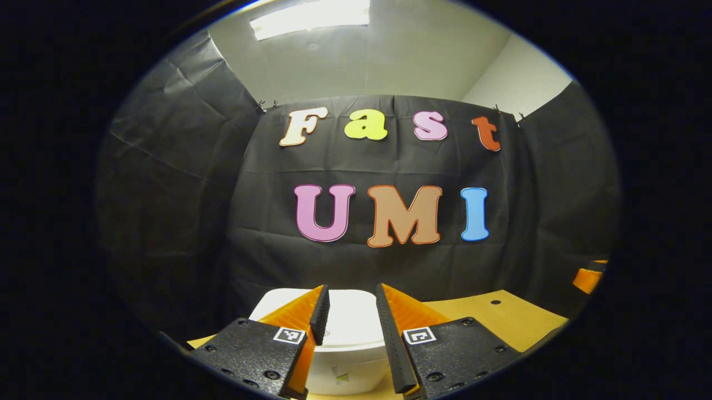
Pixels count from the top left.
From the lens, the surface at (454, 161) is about 74 cm away.
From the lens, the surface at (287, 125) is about 92 cm away.
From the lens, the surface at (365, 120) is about 87 cm away.
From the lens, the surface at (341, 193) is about 77 cm away.
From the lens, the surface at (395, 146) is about 81 cm away.
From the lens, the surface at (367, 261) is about 72 cm away.
